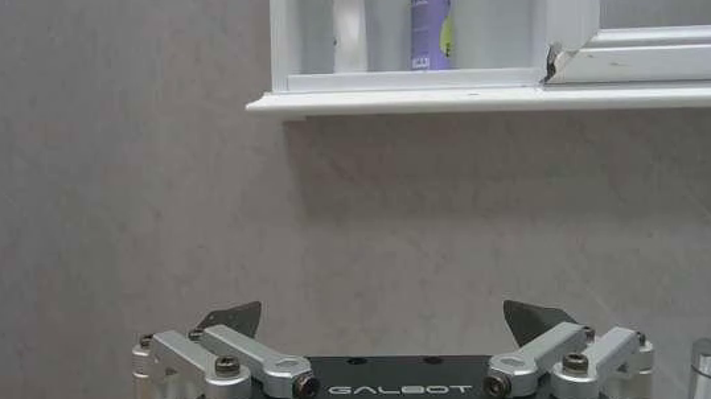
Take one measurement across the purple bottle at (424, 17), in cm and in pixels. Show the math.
Real size ≈ 4.2 cm
Opposite edges: (411, 17), (449, 17)
Size in the image = 449 - 411 = 38 px
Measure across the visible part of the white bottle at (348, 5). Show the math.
Real size ≈ 3.5 cm
Opposite edges: (332, 6), (363, 5)
Size in the image = sqrt((363 - 332)^2 + (6 - 5)^2) = 31 px
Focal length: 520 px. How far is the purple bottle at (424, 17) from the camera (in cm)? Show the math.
Depth = focal length * real size / size in the image = 520 * 4.2 / 38 = 57.5 cm
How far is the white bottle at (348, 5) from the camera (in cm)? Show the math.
Depth = focal length * real size / size in the image = 520 * 3.5 / 31 = 58.7 cm
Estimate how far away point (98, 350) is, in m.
0.73
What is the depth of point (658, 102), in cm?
48.2
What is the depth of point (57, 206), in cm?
71.6
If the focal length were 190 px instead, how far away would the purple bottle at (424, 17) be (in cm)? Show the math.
Depth = focal length * real size / size in the image = 190 * 4.2 / 38 = 21.0 cm
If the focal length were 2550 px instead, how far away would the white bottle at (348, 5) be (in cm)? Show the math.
Depth = focal length * real size / size in the image = 2550 * 3.5 / 31 = 287.9 cm
